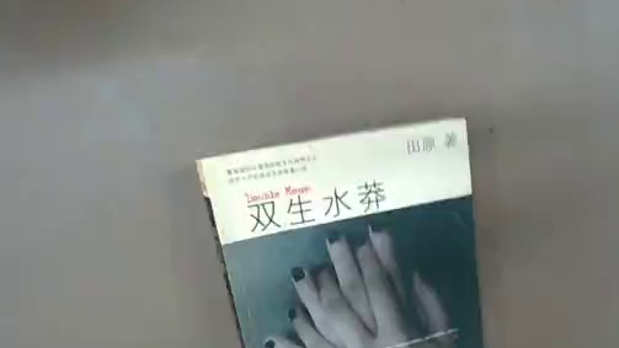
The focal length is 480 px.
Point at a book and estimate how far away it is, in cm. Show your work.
Pixel: (345, 233)
Endpoints: (236, 316), (475, 256)
Apparent size = sqrt((475 - 236)**2 + (316 - 256)**2) = 246 px
Real size ~ 16.3 cm
Depth = focal length * real size / apparent size = 480 * 16.3 / 246 = 31.8 cm
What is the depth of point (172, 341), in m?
0.33
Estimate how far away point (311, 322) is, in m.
0.31
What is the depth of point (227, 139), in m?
0.30
